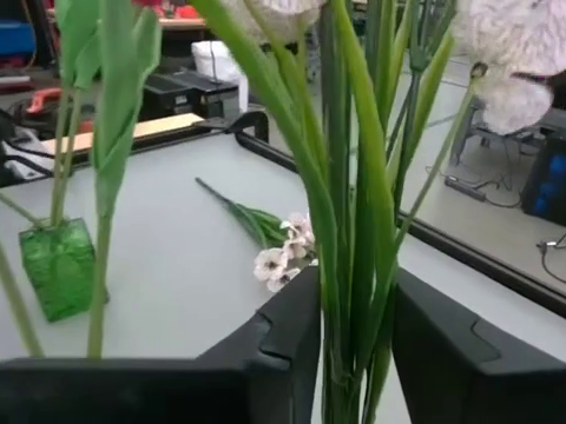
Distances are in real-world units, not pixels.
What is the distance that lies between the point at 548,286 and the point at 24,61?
426.7 centimetres

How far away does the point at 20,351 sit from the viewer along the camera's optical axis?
0.333 meters

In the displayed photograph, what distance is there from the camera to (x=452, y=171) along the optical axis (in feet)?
8.385

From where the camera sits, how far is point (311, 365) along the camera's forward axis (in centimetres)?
7.7

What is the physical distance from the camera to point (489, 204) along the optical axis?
2.254 metres

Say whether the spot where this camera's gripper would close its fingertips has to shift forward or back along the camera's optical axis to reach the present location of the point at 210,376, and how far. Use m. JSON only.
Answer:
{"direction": "back", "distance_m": 0.072}

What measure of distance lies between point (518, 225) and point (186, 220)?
2161 millimetres

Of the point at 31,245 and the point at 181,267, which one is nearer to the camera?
the point at 31,245

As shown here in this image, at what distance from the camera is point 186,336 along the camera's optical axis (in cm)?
34.8

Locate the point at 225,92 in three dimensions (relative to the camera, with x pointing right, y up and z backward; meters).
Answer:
(-0.327, 0.697, -2.259)

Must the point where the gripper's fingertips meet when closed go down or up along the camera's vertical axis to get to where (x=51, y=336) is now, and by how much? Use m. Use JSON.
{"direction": "down", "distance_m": 0.088}

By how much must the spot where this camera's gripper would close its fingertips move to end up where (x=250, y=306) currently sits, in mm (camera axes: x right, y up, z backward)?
(-52, -74, -270)

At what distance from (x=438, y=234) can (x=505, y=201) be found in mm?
2141

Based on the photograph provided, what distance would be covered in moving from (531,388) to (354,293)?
0.170 ft

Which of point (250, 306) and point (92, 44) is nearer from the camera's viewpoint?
point (92, 44)

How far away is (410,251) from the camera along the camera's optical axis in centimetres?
45.4

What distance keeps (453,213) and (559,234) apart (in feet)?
1.965

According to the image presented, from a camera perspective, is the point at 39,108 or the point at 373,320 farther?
the point at 39,108

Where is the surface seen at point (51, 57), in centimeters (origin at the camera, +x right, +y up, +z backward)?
(-206.0, 138.8, -360.1)

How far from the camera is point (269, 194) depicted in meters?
0.556

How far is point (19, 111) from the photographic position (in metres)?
1.607

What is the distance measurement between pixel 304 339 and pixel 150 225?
1.482 ft

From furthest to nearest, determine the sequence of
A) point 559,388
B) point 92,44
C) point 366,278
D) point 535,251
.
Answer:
point 535,251, point 92,44, point 366,278, point 559,388

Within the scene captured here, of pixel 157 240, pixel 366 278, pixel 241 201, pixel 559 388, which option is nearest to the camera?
pixel 559 388

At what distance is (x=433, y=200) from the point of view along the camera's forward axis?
7.416ft

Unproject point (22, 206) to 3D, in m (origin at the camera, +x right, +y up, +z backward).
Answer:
(-0.319, 0.006, -0.500)

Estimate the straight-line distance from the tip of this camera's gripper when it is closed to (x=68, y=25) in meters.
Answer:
0.299
